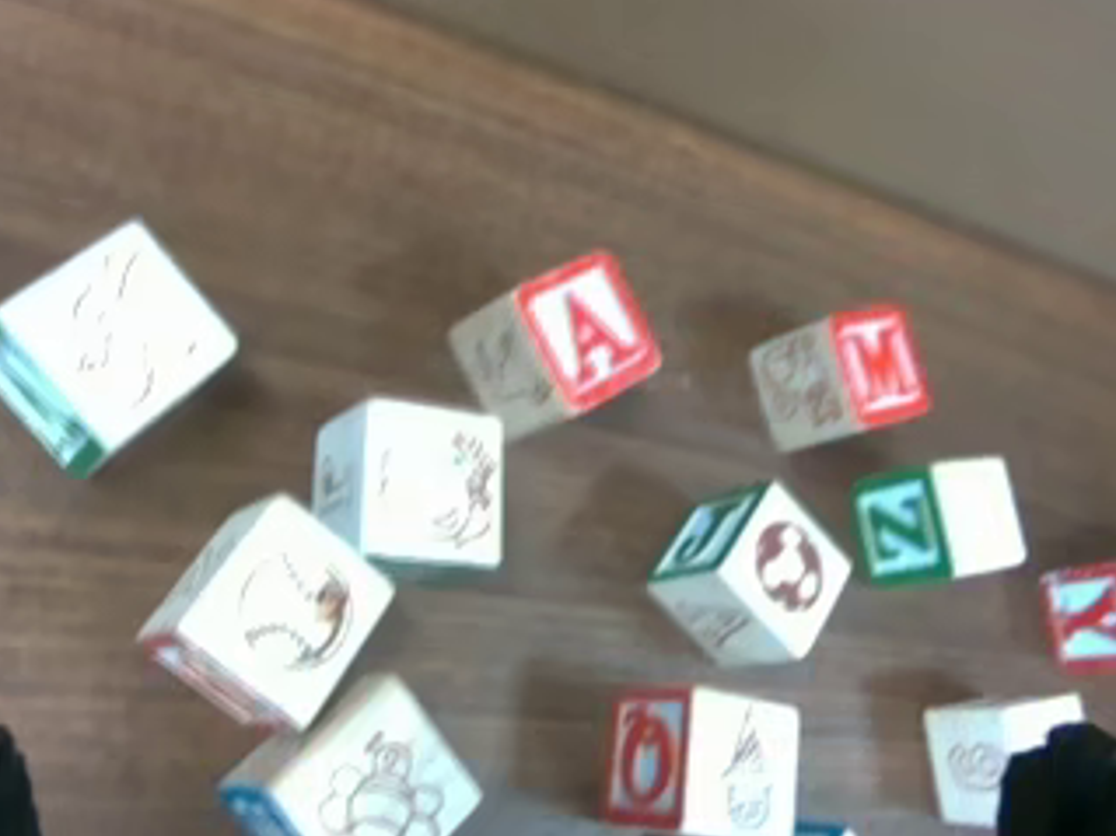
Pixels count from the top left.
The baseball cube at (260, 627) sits 20 cm from the camera.
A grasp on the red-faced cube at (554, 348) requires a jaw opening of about 4 cm.
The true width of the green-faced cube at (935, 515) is 4 cm.
